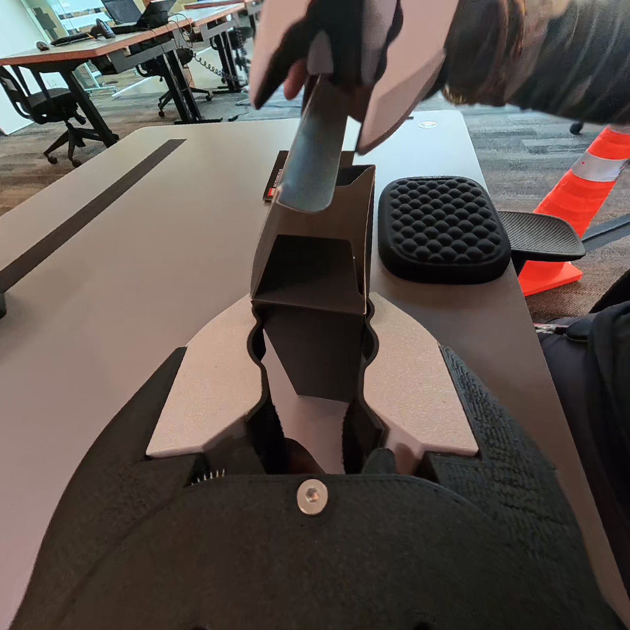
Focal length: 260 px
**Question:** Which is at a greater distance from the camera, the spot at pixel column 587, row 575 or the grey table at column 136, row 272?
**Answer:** The grey table at column 136, row 272.

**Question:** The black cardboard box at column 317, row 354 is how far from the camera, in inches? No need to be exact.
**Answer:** Around 5 inches.

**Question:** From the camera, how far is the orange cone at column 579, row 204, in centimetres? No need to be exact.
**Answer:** Around 89 centimetres.

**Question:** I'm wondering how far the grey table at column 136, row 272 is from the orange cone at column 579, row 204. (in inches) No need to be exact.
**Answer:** Around 50 inches.

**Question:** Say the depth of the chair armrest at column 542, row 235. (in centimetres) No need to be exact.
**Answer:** Around 39 centimetres.

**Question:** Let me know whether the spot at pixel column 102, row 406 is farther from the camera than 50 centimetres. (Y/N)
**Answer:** N.

